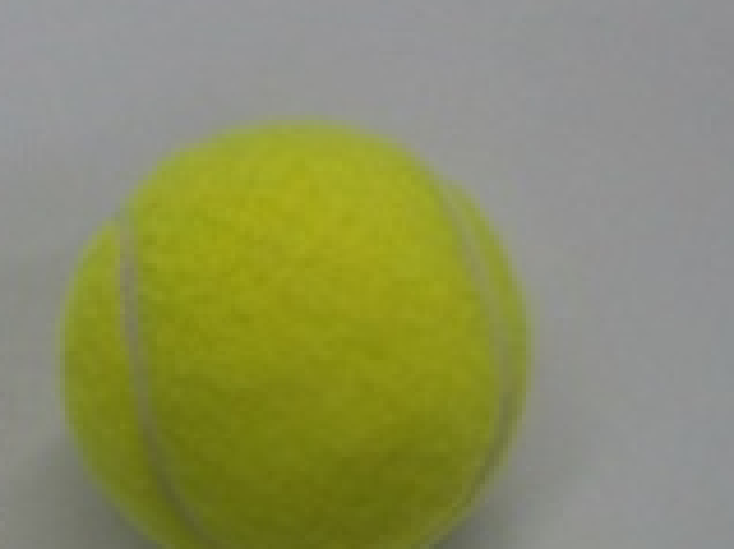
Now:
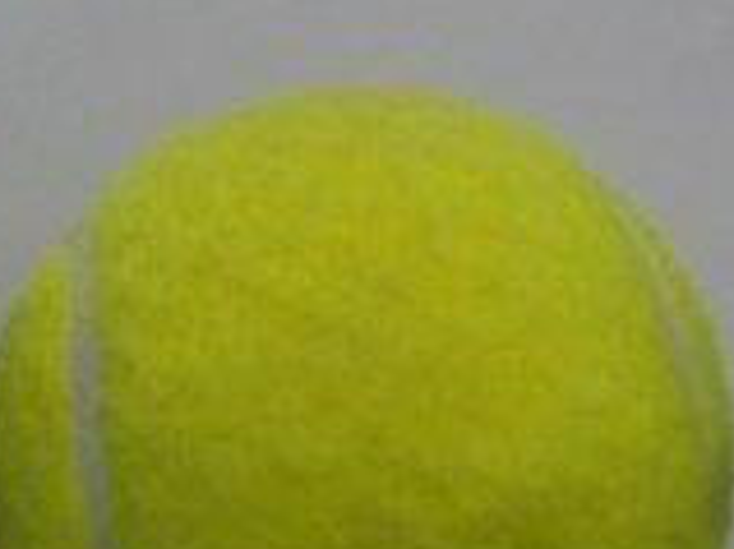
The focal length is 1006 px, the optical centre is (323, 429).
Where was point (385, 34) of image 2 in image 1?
[338, 105]
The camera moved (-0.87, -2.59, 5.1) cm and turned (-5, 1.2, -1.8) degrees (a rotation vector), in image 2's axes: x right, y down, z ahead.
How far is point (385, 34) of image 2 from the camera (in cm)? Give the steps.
Match in image 1: (338, 105)
Lens distortion: small
With the camera's turn undone = (338, 105) rotated by (5, -1.2, 1.8) degrees = (329, 5)
Parallax in x = 329 − 385 = -56 px
Pixels from centre = 329 − 323 = 6 px
Depth = (focal length × move right − pixels from centre × move ahead) ÷ parallax = (1006 × (-0.87) − 6 × 5.1) ÷ (-56) = (-875.22 − 30.6) ÷ (-56) = -905.82 ÷ (-56) = 16.2 cm
